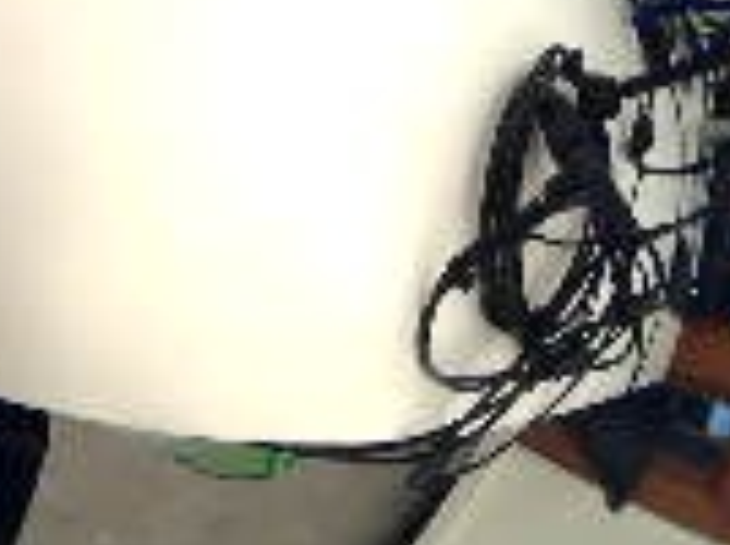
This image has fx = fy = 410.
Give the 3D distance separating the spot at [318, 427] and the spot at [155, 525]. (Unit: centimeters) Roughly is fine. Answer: Looks like 124 cm.
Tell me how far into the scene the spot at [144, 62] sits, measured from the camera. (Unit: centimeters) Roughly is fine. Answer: 9 cm.
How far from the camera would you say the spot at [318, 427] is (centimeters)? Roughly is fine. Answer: Maybe 19 cm.
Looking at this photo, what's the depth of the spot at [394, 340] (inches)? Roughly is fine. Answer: Maybe 8 in.
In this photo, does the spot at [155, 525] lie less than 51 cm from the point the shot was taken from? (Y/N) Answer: N.
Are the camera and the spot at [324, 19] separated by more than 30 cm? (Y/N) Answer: N.
